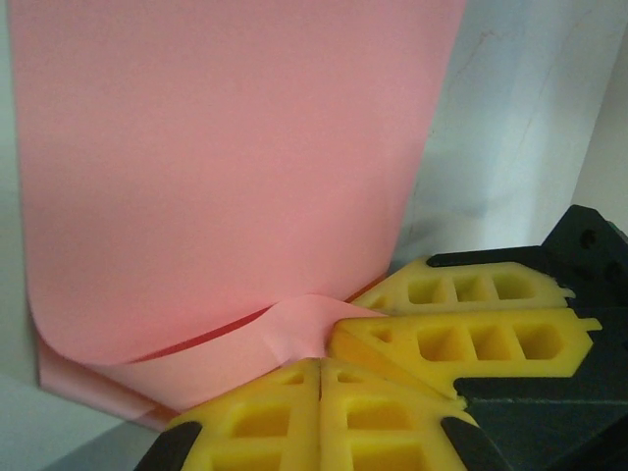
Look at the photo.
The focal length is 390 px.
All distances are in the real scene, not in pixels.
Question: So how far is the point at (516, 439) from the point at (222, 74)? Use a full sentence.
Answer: The 3D distance between the point at (516, 439) and the point at (222, 74) comes to 3.9 inches.

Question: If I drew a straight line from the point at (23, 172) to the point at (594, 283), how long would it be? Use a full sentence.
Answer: The distance of the point at (23, 172) from the point at (594, 283) is about 5.4 inches.

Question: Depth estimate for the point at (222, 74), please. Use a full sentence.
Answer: The z-distance from the camera to the point at (222, 74) is 2.6 inches.

